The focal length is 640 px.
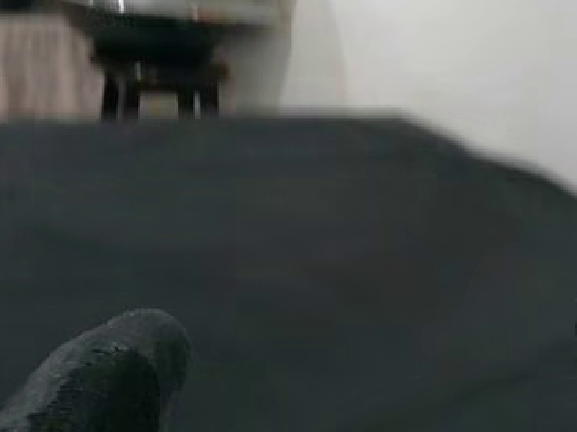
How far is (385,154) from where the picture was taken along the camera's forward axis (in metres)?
0.83

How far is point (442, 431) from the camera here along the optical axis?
32.8cm

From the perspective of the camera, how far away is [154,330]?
9.3 cm

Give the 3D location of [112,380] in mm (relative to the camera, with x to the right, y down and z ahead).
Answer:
(-20, 20, 76)

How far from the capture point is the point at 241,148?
836 millimetres

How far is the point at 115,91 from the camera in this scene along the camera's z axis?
1.28 m

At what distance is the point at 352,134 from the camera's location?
879 mm

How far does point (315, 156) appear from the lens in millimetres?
831

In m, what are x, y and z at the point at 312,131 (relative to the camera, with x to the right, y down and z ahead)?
(0.034, -0.113, 0.878)

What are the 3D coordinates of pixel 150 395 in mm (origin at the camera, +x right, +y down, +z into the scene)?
(-18, 24, 86)

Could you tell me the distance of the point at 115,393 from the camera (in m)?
0.08

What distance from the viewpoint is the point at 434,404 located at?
13.77 inches
